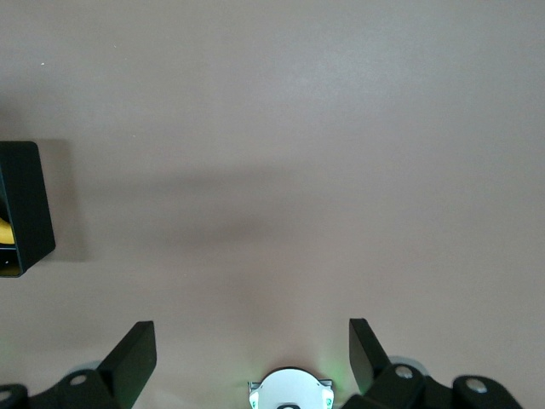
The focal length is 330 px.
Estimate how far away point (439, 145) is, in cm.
58.6
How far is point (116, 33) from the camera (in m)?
0.567
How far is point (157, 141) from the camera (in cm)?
61.3
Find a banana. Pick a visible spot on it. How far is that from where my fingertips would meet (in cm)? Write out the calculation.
Where the fingertips would meet: at (252, 325), depth ≈ 16.4 cm
Banana: at (6, 233), depth ≈ 59.9 cm
Ahead = object depth - fingertip depth = 59.9 - 16.4 = 43.5 cm
Right of the fingertips ≈ -48.1 cm
Down from the fingertips ≈ -0.8 cm
Distance = √(ahead² + right² + down²) = √(43.5² + (-48.1)² + (-0.8)²) = 64.9 cm
